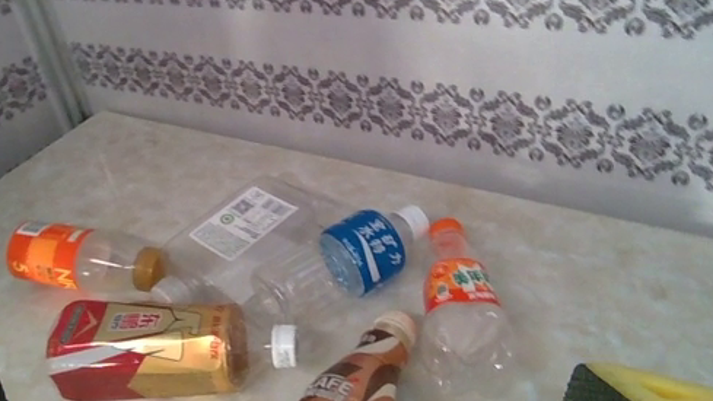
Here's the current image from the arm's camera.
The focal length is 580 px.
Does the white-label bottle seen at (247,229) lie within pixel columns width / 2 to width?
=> no
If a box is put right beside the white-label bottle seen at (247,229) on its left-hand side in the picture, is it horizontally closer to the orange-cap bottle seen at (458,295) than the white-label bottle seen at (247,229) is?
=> no
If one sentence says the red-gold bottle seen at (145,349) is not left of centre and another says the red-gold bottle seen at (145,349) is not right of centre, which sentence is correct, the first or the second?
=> the second
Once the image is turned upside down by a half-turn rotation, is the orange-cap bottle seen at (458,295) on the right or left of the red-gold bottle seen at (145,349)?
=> left
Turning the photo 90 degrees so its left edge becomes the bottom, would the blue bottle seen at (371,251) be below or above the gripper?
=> above
